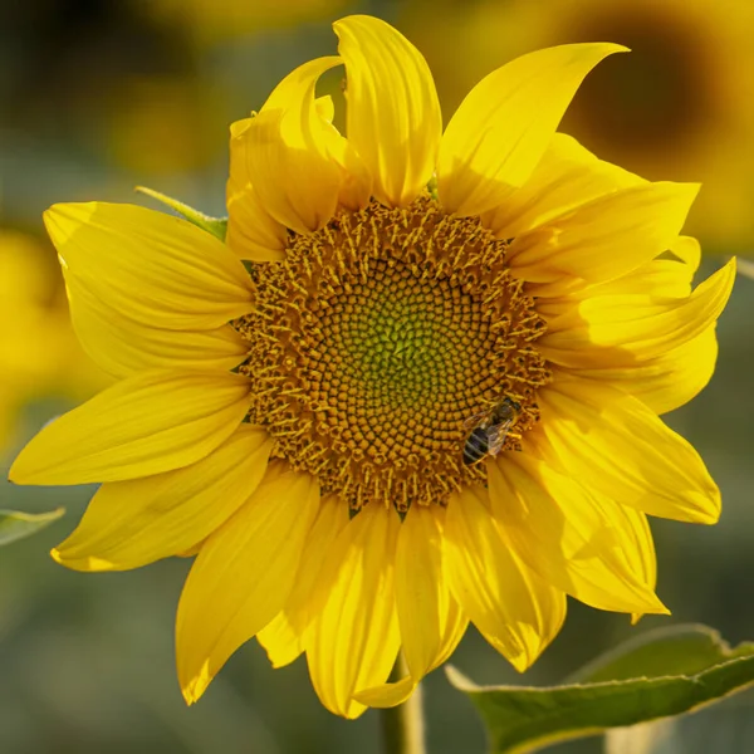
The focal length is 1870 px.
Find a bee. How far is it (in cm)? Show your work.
Position in the image: (489, 430)
Opposite edges: (464, 463), (513, 400)
Span in the image = sqrt((513 - 464)^2 + (463 - 400)^2) = 80 px
True span: about 1.5 cm
Depth = focal length * true span / span in the image = 1870 * 1.5 / 80 = 35.1 cm
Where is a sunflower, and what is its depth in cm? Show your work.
Position in the image: (388, 378)
Opposite edges: (57, 559), (695, 192)
Span in the image = sqrt((695 - 57)^2 + (559 - 192)^2) = 736 px
True span: about 13.4 cm
Depth = focal length * true span / span in the image = 1870 * 13.4 / 736 = 34.0 cm
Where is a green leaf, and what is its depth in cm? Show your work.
Position in the image: (190, 213)
Opposite edges: (137, 186), (226, 231)
Span in the image = sqrt((226 - 137)^2 + (231 - 186)^2) = 100 px
True span: about 1.8 cm
Depth = focal length * true span / span in the image = 1870 * 1.8 / 100 = 33.7 cm
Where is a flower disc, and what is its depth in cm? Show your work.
Position in the image: (391, 349)
Opposite edges: (311, 470), (476, 219)
Span in the image = sqrt((476 - 311)^2 + (470 - 219)^2) = 300 px
True span: about 5.7 cm
Depth = focal length * true span / span in the image = 1870 * 5.7 / 300 = 35.5 cm
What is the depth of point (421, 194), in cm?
34.4
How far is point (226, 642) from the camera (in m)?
0.34
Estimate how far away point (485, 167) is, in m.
0.33
